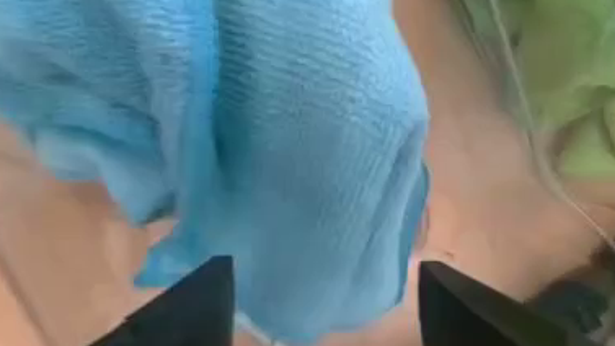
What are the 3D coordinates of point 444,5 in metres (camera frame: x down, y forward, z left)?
(-0.081, 0.261, -0.066)

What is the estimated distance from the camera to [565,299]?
302mm

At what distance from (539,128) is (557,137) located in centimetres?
1.2

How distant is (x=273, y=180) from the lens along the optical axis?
0.128 m

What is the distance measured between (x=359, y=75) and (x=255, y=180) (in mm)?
37

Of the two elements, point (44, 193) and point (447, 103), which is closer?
point (44, 193)

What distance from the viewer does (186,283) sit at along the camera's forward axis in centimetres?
8.8

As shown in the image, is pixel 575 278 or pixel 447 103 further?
pixel 575 278

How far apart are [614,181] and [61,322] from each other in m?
0.297

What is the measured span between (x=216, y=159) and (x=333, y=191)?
1.20 inches

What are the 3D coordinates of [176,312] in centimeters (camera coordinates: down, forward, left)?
(2.0, 7.6, 1.9)

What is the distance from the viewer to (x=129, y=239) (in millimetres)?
228

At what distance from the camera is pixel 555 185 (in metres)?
0.292

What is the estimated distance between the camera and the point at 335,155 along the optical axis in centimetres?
12.0

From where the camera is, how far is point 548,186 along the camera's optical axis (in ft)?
0.955

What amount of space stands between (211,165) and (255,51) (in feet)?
0.102

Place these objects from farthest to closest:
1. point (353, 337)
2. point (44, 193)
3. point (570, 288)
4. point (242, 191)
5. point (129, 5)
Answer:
point (570, 288), point (353, 337), point (44, 193), point (242, 191), point (129, 5)

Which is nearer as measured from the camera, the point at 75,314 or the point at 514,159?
the point at 75,314

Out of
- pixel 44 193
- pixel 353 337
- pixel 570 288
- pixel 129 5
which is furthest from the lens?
pixel 570 288

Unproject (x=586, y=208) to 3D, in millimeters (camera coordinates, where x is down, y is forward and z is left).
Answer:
(20, 301, -154)

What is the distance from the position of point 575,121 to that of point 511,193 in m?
0.048

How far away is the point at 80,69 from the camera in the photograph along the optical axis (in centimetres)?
12.4

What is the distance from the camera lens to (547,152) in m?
0.288
